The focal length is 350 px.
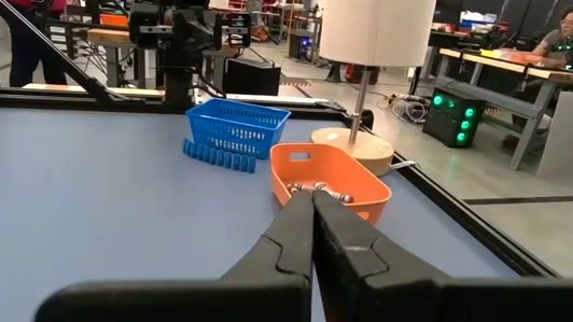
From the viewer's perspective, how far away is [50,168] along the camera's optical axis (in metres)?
0.441

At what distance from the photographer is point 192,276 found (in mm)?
311

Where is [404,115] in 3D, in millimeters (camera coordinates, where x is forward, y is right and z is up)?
(4305, 1429, 553)

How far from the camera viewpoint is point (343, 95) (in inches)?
166.98

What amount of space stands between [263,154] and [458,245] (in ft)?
0.975

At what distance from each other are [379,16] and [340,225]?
44.2 centimetres

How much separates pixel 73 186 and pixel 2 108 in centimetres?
36.2

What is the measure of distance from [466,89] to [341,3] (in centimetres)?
358.9

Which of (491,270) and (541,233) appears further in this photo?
(541,233)

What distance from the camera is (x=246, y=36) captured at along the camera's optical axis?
0.592 metres

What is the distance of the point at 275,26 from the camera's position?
493.7cm

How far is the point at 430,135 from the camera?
12.319ft

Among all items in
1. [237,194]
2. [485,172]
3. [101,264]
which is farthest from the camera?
[485,172]

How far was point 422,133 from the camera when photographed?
147.46 inches

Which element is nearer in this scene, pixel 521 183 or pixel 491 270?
pixel 491 270

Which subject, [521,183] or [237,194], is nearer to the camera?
[237,194]

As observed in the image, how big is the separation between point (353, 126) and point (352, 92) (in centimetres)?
402.3

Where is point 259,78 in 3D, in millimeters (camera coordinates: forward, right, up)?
(2851, -226, 678)

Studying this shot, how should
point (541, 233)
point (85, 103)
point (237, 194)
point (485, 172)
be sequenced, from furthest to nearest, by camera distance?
point (485, 172)
point (541, 233)
point (85, 103)
point (237, 194)

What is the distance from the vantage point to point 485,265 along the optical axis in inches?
15.10

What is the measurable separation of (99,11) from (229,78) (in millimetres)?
1041

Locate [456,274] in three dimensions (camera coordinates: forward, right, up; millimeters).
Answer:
(363, 172, -115)

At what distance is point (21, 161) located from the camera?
1.471 ft
